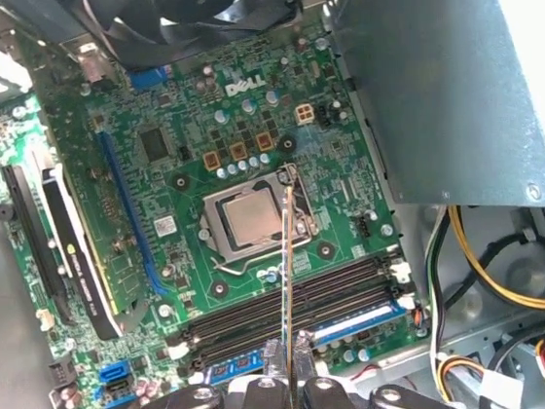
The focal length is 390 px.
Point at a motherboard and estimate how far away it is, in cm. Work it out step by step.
Pixel: (138, 185)
Endpoints: (14, 251), (366, 143)
Apparent span = √((366 − 14)² + (251 − 143)²) = 368 px
Actual span ≈ 24.4 cm
Distance from the camera = focal length × actual span / apparent span = 390 × 24.4 / 368 = 25.9 cm
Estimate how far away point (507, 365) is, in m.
0.267
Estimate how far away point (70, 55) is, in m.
0.226
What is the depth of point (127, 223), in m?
0.237
